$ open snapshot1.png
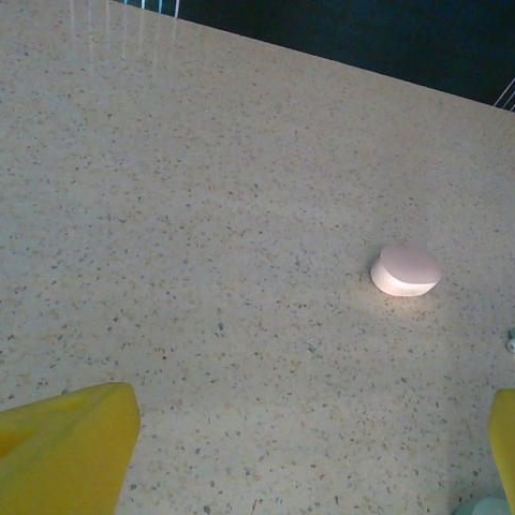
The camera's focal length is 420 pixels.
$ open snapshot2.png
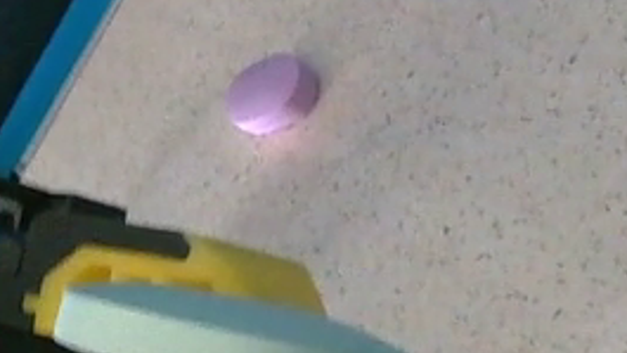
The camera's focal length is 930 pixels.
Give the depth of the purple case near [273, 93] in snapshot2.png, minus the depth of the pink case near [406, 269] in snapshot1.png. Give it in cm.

22.1

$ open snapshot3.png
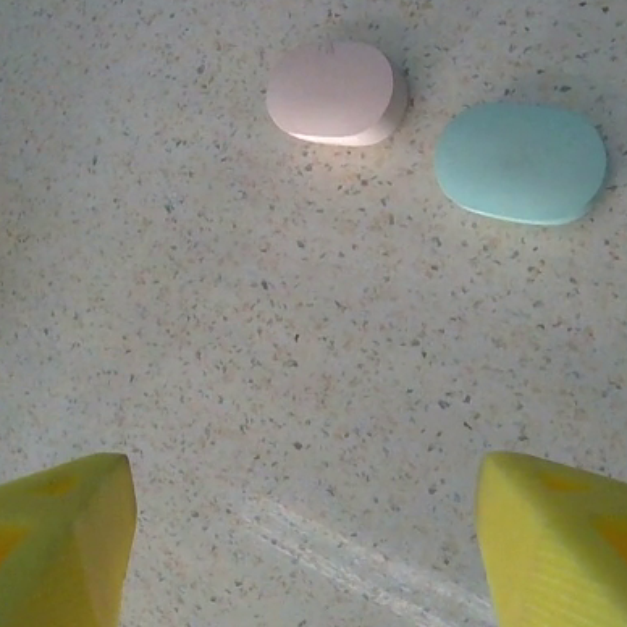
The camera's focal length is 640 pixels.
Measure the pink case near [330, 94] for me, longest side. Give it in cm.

6.0

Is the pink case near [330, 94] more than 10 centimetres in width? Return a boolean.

false

